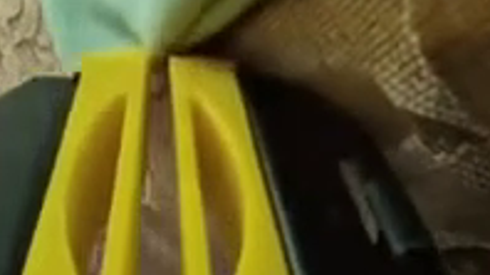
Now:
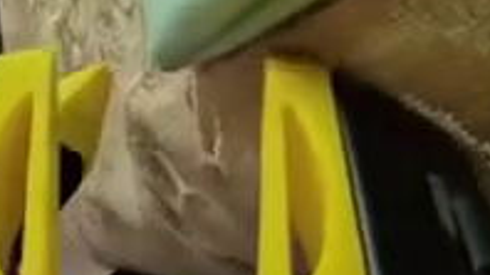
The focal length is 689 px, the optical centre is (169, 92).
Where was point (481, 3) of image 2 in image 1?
[350, 29]
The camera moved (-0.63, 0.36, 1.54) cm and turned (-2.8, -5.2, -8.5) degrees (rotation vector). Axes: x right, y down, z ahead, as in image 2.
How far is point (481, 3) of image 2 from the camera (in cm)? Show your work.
In image 1: (350, 29)
Lens distortion: too large to triangulate
Depth ≈ 11.9 cm
